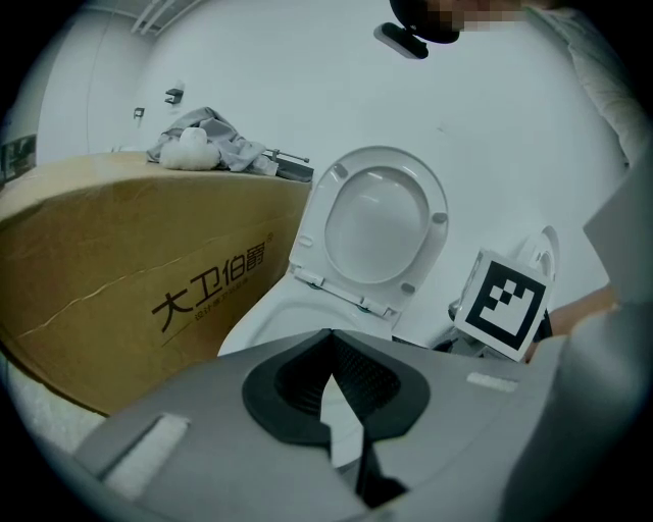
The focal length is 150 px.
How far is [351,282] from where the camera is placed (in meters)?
0.414

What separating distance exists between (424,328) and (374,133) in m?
0.935

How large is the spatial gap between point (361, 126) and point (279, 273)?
2.147 feet

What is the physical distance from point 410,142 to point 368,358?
64.8 cm

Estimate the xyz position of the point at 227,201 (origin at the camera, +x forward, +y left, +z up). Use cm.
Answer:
(23.9, 18.3, 10.3)

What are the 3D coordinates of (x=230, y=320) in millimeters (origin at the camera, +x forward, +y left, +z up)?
(398, 296, -186)

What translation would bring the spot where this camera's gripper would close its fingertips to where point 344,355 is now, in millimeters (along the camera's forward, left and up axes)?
(-21, -2, -9)

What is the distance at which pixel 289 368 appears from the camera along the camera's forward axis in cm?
6.4

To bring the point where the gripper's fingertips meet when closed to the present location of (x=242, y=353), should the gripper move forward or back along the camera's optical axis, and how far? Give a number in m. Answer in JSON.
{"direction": "back", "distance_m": 0.041}

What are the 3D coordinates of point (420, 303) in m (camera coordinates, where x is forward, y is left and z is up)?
(0.657, -0.436, -0.213)

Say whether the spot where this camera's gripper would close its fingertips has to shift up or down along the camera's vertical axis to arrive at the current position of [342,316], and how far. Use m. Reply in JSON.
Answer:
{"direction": "down", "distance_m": 0.115}

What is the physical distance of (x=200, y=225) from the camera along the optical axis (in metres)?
0.207

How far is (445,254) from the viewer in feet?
1.808

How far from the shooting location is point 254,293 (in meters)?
0.492

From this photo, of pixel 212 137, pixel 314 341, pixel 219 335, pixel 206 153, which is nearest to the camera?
pixel 314 341

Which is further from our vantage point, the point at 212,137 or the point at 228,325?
the point at 228,325

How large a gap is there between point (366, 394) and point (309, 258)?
0.360 metres

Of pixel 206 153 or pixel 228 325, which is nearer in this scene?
pixel 206 153

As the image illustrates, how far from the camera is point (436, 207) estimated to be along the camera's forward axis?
12.20 inches

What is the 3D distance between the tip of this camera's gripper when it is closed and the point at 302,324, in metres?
0.366

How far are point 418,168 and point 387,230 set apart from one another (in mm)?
167

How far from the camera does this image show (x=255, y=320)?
0.290 metres

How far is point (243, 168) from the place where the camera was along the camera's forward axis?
0.330 metres

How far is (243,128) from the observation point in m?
0.531

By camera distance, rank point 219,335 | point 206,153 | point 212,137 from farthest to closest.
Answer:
point 219,335 → point 212,137 → point 206,153

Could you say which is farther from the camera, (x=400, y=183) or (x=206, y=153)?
(x=400, y=183)

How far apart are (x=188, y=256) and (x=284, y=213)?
31.9cm
